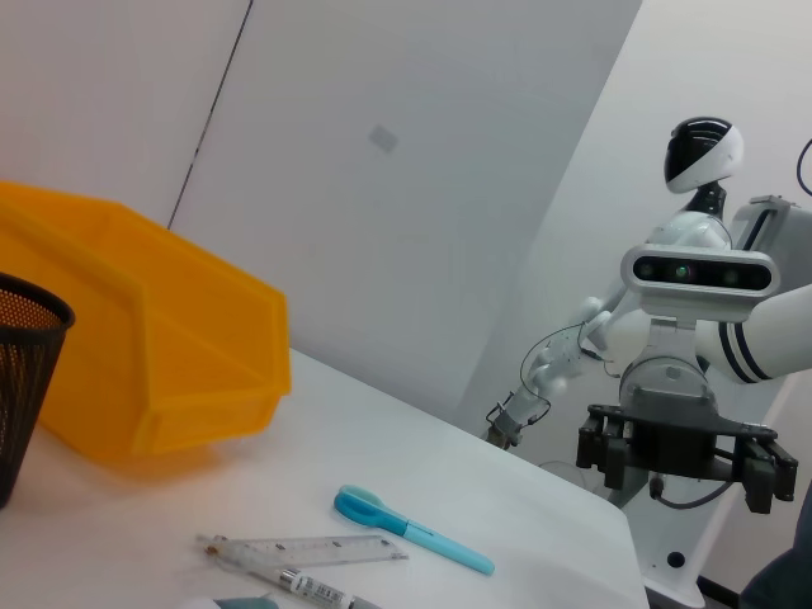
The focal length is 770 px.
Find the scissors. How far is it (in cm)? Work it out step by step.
Pixel: (407, 525)
Opposite edges: (337, 494), (492, 572)
Size in the image = √((492 − 337)² + (572 − 494)²) = 174 px
Real size ≈ 12.3 cm
Depth = focal length × real size / size in the image = 770 × 12.3 / 174 = 54.4 cm
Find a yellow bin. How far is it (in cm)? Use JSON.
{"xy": [151, 354], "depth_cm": 45.0}
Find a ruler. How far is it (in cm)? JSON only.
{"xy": [310, 548], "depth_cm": 47.2}
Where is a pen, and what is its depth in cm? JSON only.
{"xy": [305, 586], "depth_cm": 43.0}
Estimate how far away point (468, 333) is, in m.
0.894
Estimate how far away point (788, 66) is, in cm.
230.7
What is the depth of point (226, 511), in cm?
48.9
